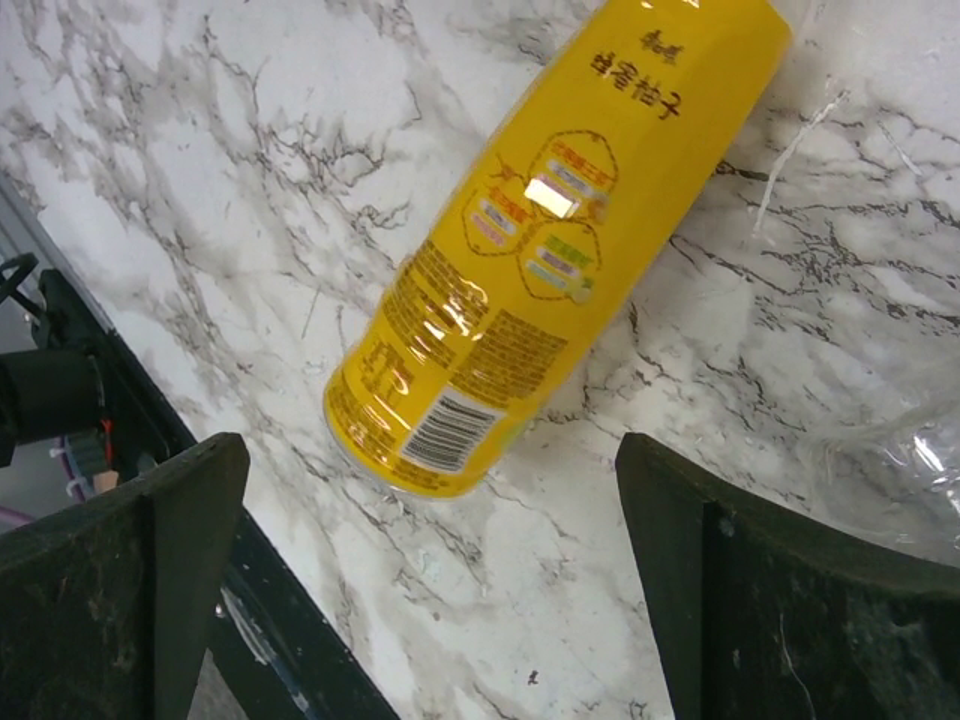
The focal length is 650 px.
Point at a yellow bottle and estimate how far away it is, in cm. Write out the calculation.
Location: (578, 191)
Edge pixels: (480, 158), (641, 272)
Apparent size = sqrt((641 - 480)**2 + (272 - 158)**2) = 197 px
Physical size ~ 5.5 cm
Distance = focal length * physical size / apparent size = 650 * 5.5 / 197 = 18.1 cm
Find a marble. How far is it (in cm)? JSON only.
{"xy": [239, 141], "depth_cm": 33.8}
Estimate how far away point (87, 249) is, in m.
0.458
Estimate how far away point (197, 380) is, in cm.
39.7
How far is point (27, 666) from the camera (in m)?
0.072
